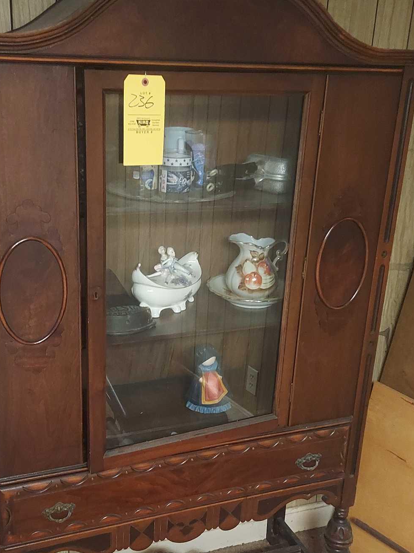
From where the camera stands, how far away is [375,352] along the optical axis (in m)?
1.78

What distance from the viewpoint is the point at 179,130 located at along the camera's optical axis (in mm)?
1331

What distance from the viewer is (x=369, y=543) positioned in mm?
1976

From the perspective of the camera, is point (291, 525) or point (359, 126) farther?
point (291, 525)

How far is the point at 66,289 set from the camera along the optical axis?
48.0 inches

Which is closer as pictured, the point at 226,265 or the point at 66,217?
the point at 66,217

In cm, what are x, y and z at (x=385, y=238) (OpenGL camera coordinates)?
(41, 9, -151)

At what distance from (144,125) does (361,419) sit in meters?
0.94

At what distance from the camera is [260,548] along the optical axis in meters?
2.04

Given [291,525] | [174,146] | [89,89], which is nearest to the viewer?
[89,89]

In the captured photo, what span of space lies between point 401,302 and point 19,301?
129 cm

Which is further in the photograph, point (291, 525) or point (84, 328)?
point (291, 525)

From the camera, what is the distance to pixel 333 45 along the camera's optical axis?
1.31 metres

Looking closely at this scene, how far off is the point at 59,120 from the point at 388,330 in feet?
4.35

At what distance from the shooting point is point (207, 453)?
4.78 feet

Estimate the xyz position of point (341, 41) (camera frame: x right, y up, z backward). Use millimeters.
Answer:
(264, 459, -1307)

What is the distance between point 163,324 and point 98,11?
2.22 ft

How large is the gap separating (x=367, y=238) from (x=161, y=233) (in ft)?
1.54

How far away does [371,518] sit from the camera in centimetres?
197

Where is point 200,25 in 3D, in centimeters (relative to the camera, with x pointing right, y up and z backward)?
(-1, 45, -119)

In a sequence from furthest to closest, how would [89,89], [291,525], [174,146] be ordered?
1. [291,525]
2. [174,146]
3. [89,89]

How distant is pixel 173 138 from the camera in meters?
1.34

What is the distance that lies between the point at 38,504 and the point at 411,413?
1099 millimetres
